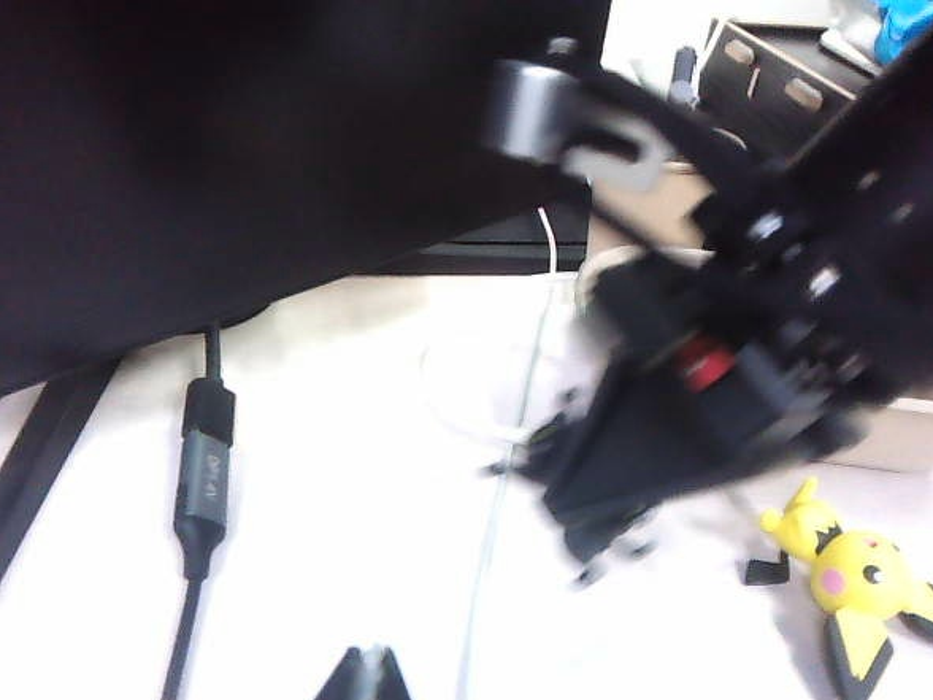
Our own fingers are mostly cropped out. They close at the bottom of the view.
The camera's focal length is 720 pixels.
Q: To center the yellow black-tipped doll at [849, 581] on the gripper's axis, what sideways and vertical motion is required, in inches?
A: Shift 5.5 inches to the right and 3.6 inches down.
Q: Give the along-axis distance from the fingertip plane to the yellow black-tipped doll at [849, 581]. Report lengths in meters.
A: 0.110 meters forward.
